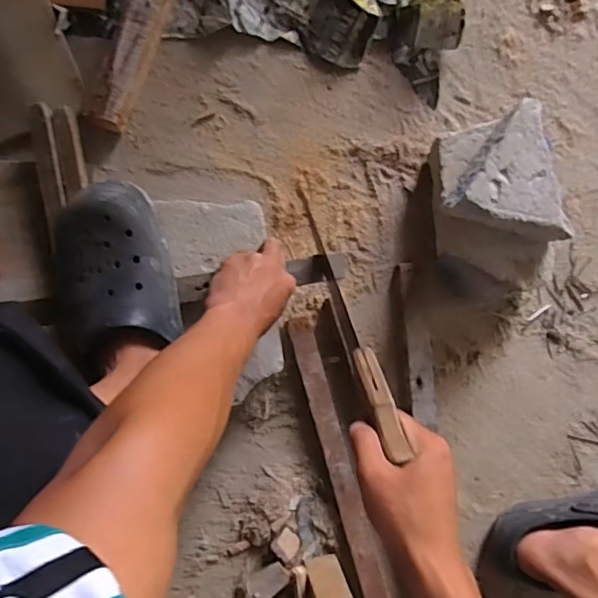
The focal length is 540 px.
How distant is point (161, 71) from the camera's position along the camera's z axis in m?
0.70

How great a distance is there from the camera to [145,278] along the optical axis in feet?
1.68

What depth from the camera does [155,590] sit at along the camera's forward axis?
225mm

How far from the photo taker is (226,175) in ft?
2.29

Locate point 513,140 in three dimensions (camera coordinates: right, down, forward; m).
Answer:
(0.219, -0.163, 0.579)

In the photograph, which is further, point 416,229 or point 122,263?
point 416,229

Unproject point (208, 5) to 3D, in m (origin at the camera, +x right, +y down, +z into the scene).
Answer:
(-0.117, -0.374, 0.695)

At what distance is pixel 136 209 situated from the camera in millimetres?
516

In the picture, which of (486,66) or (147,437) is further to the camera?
(486,66)

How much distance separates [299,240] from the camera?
69.6cm

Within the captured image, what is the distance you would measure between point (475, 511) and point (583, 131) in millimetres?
513

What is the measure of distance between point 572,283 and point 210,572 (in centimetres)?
59.5

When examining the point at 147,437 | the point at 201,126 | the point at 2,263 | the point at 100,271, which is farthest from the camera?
the point at 201,126

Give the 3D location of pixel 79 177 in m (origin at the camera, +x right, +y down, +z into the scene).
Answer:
(-0.268, -0.148, 0.641)

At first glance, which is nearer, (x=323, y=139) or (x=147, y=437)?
(x=147, y=437)

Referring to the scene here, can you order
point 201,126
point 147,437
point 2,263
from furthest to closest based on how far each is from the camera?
point 201,126, point 2,263, point 147,437

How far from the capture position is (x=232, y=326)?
17.52 inches

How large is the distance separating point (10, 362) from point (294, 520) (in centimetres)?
44.9

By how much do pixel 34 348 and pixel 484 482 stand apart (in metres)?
0.58

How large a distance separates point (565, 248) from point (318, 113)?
36.7cm

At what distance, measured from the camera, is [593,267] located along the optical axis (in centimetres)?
72.5

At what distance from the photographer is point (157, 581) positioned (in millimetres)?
226

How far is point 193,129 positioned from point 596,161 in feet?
1.74
